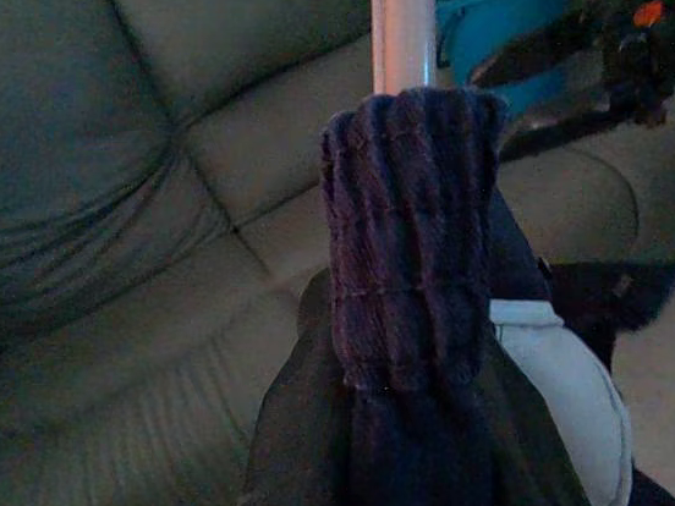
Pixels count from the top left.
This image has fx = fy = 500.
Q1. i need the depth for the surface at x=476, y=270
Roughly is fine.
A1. About 6 cm

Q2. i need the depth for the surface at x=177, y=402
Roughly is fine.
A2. About 63 cm

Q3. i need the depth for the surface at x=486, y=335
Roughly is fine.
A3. About 6 cm

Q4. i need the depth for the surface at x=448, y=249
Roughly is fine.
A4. About 6 cm

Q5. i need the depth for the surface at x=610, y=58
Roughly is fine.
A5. About 24 cm

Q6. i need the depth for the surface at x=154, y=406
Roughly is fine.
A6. About 63 cm

